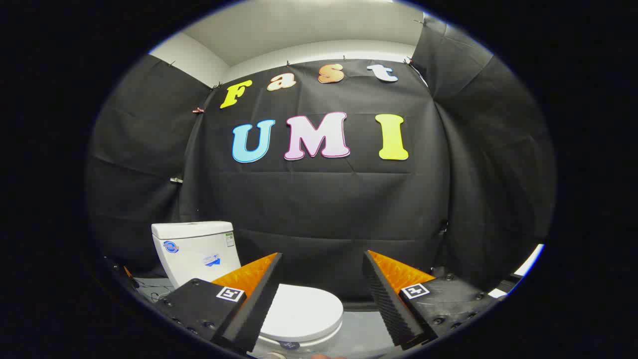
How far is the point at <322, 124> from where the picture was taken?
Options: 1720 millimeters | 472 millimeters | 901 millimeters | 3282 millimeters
901 millimeters
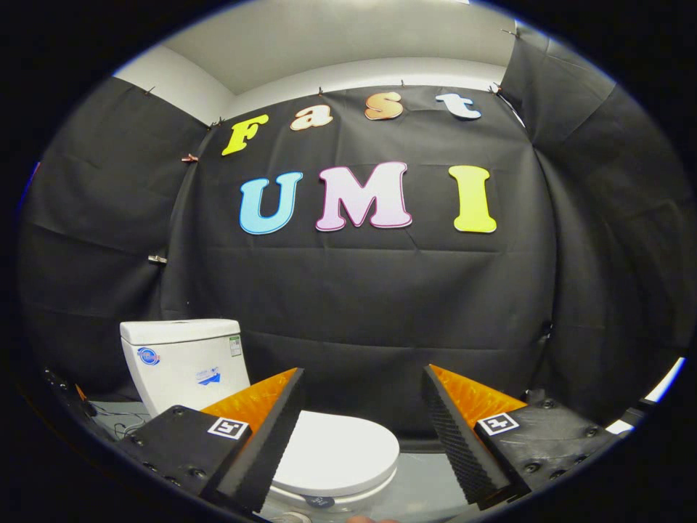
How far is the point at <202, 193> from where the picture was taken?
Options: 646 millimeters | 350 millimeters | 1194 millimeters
1194 millimeters
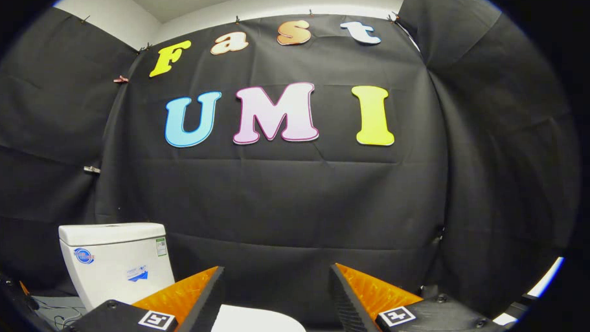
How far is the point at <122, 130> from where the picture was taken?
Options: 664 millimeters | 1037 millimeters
1037 millimeters
